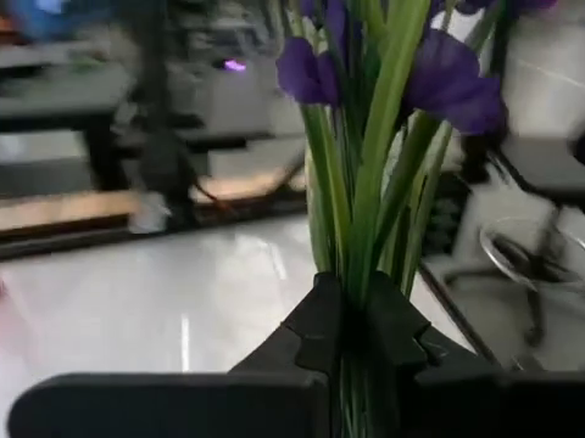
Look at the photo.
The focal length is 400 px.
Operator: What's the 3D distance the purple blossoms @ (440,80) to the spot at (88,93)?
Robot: around 97.7 cm
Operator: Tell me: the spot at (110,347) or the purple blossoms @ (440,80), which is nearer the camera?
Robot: the purple blossoms @ (440,80)
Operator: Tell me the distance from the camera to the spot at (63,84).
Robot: around 94.4 cm
